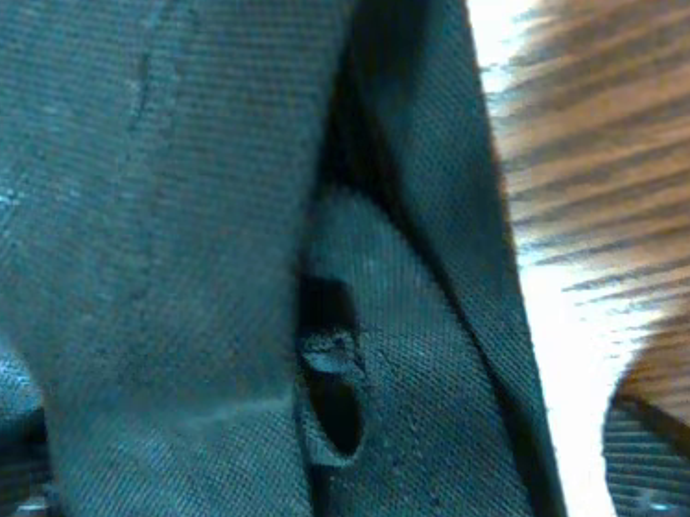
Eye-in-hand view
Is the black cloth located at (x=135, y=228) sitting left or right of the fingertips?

left

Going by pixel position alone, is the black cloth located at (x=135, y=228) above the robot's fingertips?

yes

